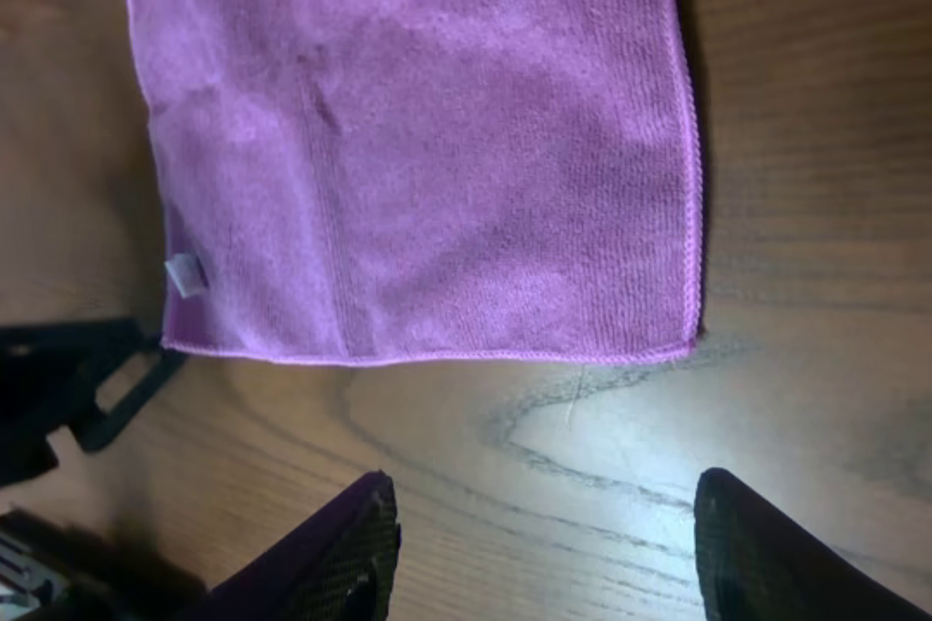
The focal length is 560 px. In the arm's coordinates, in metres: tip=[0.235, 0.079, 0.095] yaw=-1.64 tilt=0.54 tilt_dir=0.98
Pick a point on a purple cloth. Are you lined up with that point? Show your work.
Purple cloth: at (427, 152)
Where the gripper would land: (689, 364)
Offset right in the picture ≈ -0.109 m
Offset up in the picture ≈ 0.075 m
Picture right, in the arm's axes = (cos(yaw), sin(yaw)) = (cos(-1.64), sin(-1.64)) = (-0.069, -0.998)
Picture up, in the arm's axes = (-sin(yaw), cos(yaw)) = (0.998, -0.069)
Move = offset right * picture right + offset up * picture up = -0.109 * (-0.069, -0.998) + 0.075 * (0.998, -0.069) = (0.082, 0.104) m
New position = tip + move = (0.235, 0.079) + (0.082, 0.104) = (0.317, 0.183) m
Length of the move = sqrt(0.082^2 + 0.104^2) = 0.132 m
Lined up (within 0.02 m)? 0.132 >= 0.02, so no
